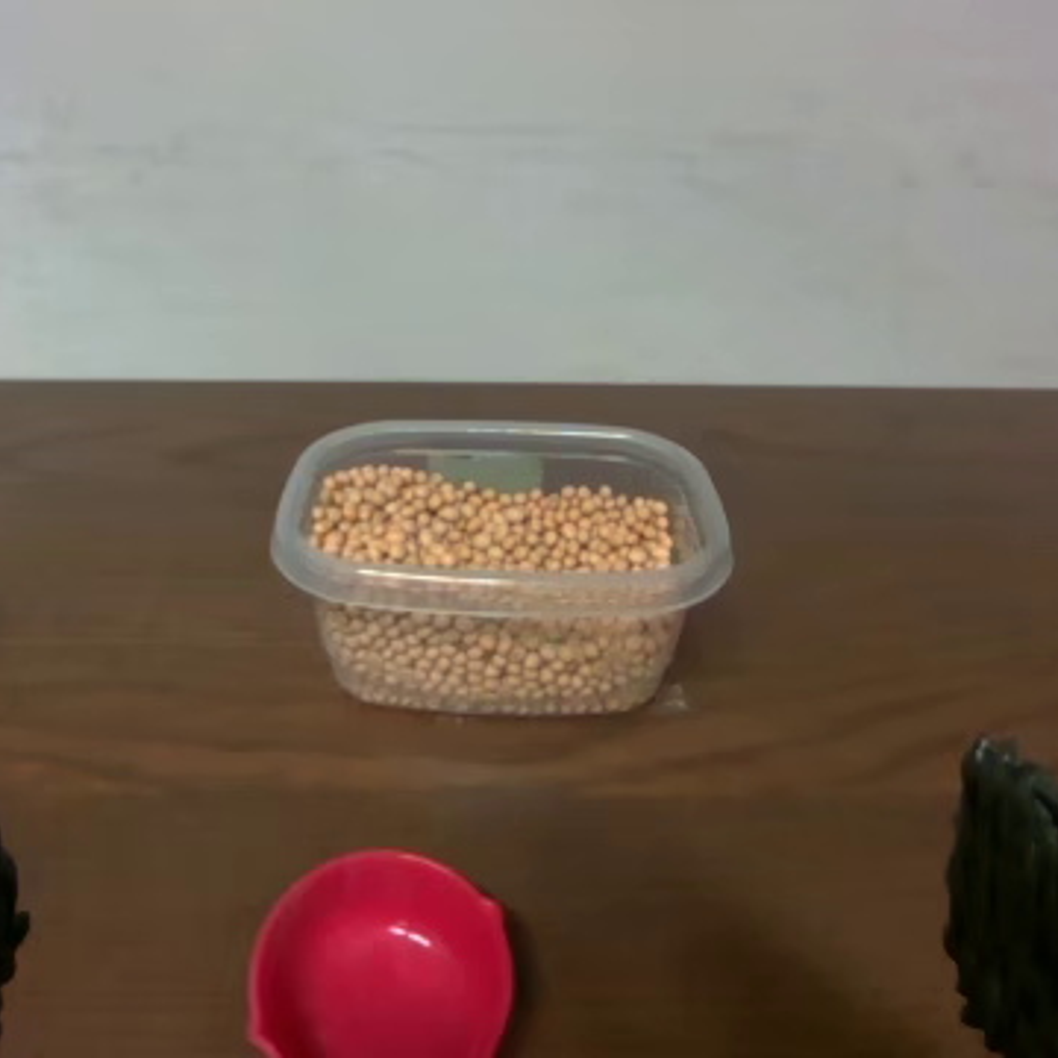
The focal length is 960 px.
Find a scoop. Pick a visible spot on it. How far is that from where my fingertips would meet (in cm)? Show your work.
Where the fingertips would meet: at (455, 874), depth ≈ 9.5 cm
Scoop: at (386, 956), depth ≈ 25.5 cm
Ahead = object depth − fingertip depth = 25.5 − 9.5 = 16.0 cm
Right of the fingertips ≈ -1.9 cm
Down from the fingertips ≈ 8.1 cm
Total distance = √(ahead² + right² + down²) = √(16.0² + (-1.9)² + 8.1²) = 18.0 cm
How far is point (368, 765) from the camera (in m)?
0.335
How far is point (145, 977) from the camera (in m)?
0.265
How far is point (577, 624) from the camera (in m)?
0.322
